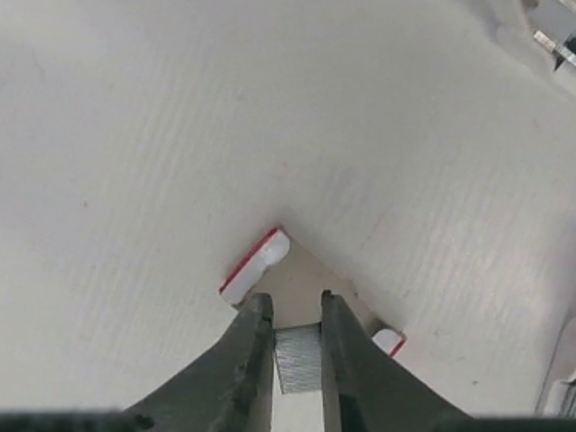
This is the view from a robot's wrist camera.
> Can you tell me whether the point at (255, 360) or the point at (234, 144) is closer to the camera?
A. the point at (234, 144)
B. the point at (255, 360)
B. the point at (255, 360)
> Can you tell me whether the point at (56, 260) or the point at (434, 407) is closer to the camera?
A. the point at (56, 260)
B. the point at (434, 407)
B. the point at (434, 407)
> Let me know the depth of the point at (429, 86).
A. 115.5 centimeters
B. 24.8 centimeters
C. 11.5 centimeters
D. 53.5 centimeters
B. 24.8 centimeters
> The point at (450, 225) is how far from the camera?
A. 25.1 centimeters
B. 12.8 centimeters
A. 25.1 centimeters
